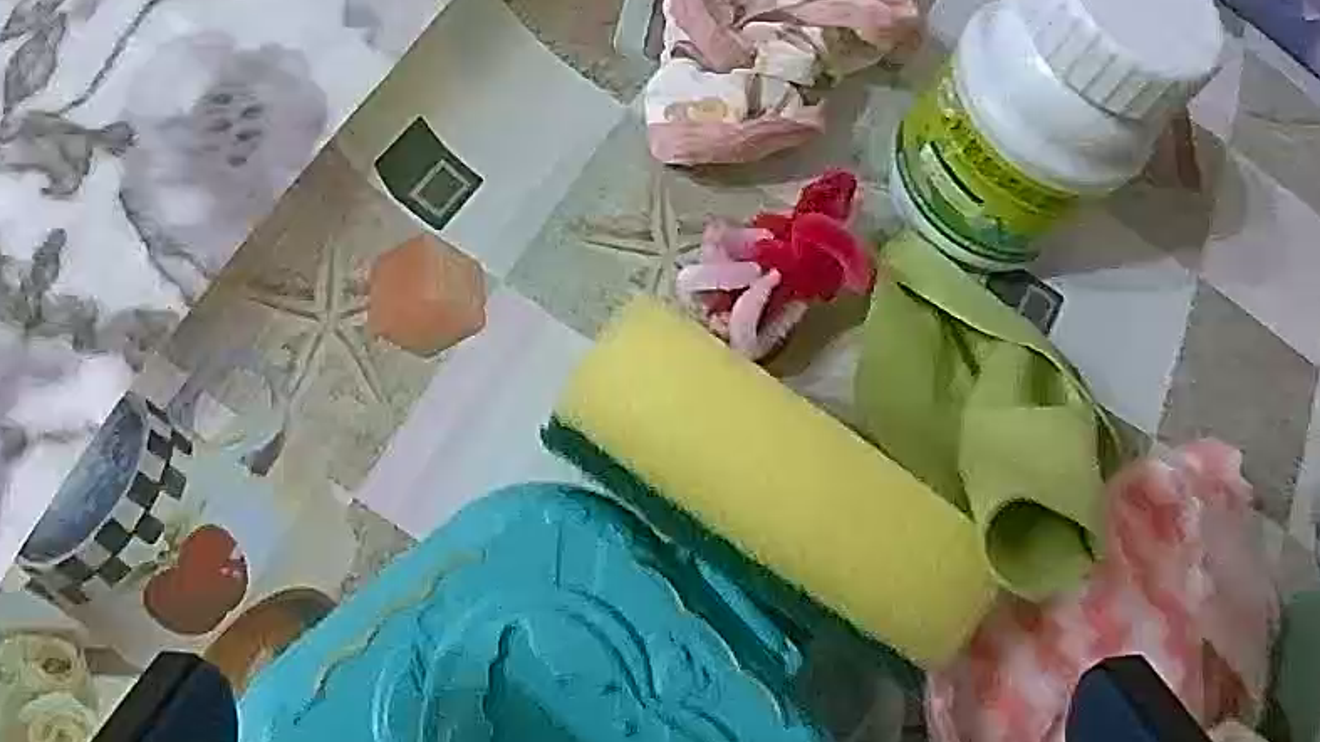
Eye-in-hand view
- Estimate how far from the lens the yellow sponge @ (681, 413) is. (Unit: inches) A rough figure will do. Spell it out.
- six inches
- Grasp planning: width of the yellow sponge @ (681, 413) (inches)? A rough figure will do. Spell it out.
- one inch
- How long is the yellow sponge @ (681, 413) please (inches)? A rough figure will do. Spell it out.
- three inches
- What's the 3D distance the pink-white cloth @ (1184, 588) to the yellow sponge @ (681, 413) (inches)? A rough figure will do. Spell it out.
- five inches
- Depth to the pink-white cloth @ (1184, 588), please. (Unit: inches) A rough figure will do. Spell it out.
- eight inches
